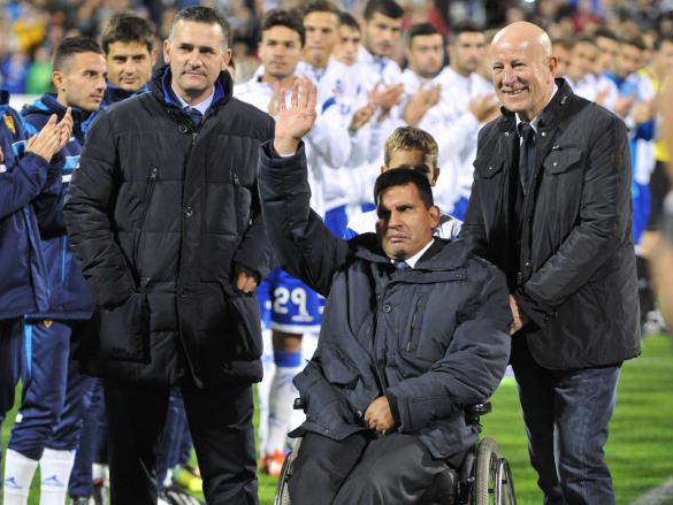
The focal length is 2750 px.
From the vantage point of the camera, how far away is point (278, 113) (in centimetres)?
980

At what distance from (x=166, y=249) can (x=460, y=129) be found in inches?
354

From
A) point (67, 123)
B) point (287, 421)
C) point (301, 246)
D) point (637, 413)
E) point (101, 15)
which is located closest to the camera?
point (301, 246)

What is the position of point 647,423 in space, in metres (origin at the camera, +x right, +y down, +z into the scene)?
(2.20, 1.22, 19.53)

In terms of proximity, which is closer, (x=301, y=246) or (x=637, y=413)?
(x=301, y=246)

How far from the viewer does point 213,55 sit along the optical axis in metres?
10.9

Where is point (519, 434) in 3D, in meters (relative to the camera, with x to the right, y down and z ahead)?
(1.24, 1.24, 18.74)

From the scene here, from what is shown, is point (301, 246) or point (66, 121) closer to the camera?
point (301, 246)

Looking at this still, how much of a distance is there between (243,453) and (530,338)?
121 centimetres

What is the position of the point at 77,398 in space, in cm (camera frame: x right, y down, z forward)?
(-123, 69, 1304)

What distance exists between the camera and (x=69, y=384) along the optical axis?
1303 centimetres

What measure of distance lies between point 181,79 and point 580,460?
215 cm

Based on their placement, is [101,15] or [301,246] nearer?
[301,246]

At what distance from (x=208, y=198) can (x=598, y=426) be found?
5.69 feet

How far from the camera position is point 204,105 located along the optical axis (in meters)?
10.9

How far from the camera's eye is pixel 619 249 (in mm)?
10689

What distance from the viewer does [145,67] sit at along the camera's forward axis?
46.2 feet

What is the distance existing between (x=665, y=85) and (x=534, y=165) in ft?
17.0

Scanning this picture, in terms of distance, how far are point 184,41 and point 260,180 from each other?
46.8 inches

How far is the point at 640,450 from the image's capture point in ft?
57.9

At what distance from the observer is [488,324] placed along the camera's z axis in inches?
393

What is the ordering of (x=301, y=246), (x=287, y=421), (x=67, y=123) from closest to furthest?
(x=301, y=246)
(x=67, y=123)
(x=287, y=421)

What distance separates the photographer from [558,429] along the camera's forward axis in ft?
34.8
